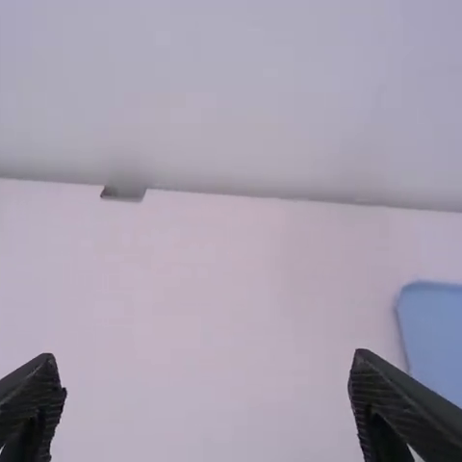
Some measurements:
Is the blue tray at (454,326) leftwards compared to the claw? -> nope
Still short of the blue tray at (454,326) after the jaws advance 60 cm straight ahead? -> nope
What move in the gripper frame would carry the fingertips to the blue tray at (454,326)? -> 26.4 cm right, 18.6 cm down, 24.4 cm forward
